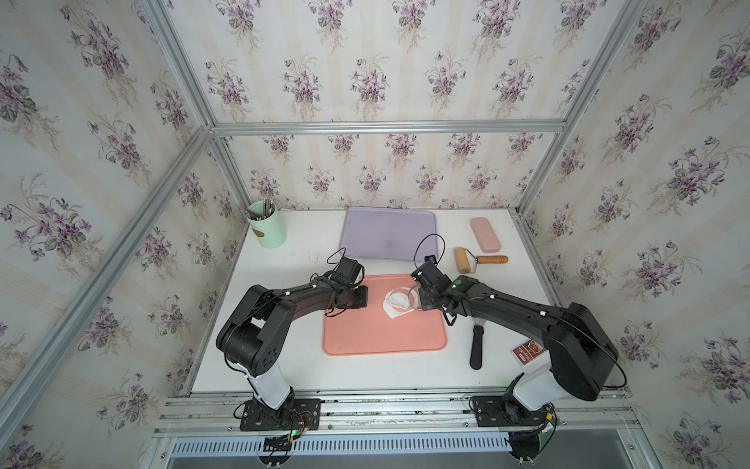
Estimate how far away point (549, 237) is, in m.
1.104
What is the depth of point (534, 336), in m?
0.491
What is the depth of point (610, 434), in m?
0.743
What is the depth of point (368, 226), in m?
1.173
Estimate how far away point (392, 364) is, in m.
0.836
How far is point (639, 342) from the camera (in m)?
0.745
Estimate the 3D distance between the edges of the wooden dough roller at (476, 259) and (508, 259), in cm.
11.3
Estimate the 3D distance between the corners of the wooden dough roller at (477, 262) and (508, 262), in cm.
11.3
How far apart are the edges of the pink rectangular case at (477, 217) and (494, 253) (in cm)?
17.3
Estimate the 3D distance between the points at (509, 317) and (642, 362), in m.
0.521
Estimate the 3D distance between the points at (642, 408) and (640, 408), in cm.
0.6
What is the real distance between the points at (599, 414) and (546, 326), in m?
0.541
